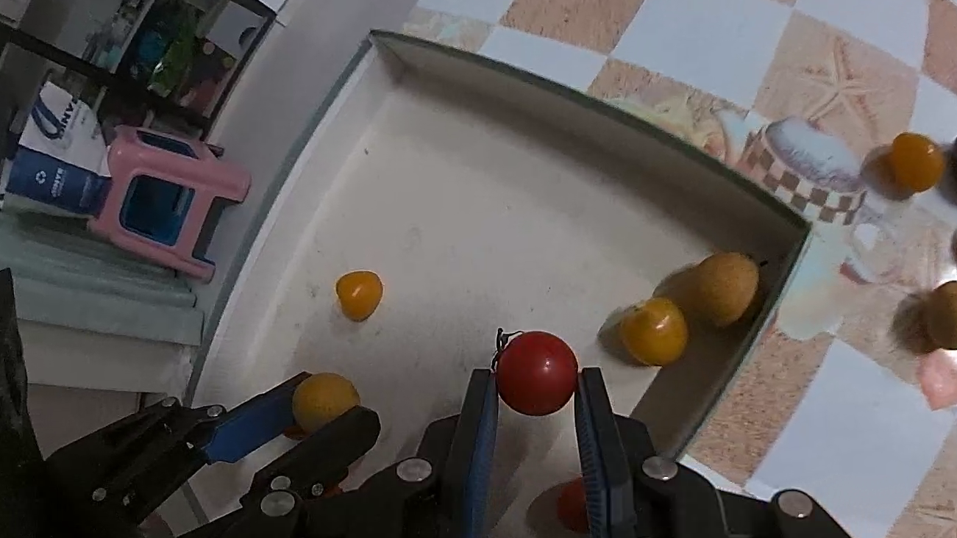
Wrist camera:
One person says the red cherry tomato @ (x=534, y=367) is left of the yellowish speckled fruit @ (x=321, y=397) in the camera view; another says right. Which word did the correct person use: right or left?
Answer: right
With 12 o'clock as straight ahead, which is closer to the direction of the yellowish speckled fruit @ (x=321, y=397) for a viewer in front of the camera looking back at it: 3 o'clock or 9 o'clock?
Answer: 3 o'clock
